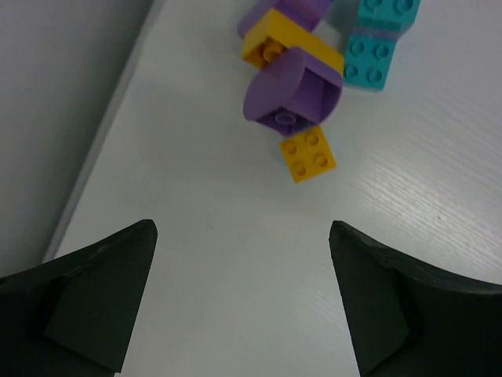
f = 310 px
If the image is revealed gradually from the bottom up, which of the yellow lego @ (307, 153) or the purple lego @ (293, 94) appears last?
the purple lego

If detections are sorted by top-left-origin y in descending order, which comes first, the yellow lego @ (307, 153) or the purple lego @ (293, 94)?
the yellow lego

